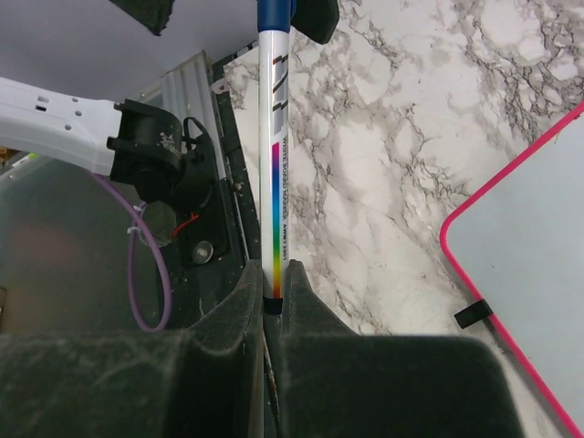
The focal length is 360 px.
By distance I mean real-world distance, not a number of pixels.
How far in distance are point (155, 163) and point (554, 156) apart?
35.3 centimetres

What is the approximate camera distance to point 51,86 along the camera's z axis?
1.991 ft

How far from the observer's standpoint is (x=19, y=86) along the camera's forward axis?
322mm

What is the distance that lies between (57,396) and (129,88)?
28.59 inches

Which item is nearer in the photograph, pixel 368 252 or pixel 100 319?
pixel 368 252

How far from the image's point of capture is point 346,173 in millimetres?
413

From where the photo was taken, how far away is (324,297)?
36.8 centimetres

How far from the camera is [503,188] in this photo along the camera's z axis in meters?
0.278

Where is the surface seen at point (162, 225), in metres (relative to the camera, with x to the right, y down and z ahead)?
(-0.183, 0.007, 0.498)

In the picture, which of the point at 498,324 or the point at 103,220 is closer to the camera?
the point at 498,324

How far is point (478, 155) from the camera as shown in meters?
0.358

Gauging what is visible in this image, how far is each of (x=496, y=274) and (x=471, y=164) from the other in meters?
0.129

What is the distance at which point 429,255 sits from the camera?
341 millimetres

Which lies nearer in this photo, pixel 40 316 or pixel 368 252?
pixel 368 252

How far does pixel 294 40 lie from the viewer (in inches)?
21.28

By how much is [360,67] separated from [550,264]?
33.1cm

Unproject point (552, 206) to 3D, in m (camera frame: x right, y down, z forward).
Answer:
(0.183, -0.010, 0.252)
